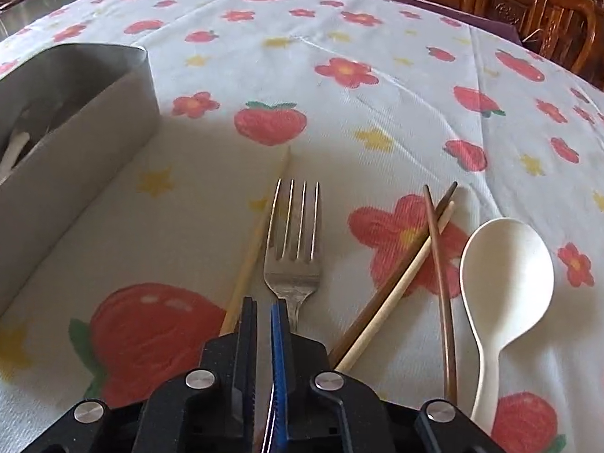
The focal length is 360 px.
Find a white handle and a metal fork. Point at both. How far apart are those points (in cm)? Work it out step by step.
White handle: pixel (19, 139), depth ≈ 21.2 cm
Metal fork: pixel (293, 266), depth ≈ 16.6 cm
Difference in the image plane ≈ 20.9 cm
Depth difference = 21.2 − 16.6 = 4.6 cm
Distance = √(difference in the image plane² + depth difference²) = √(20.9² + 4.6²) = 21.4 cm
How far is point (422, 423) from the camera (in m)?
0.064
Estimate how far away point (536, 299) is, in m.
0.134
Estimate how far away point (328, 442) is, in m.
0.067
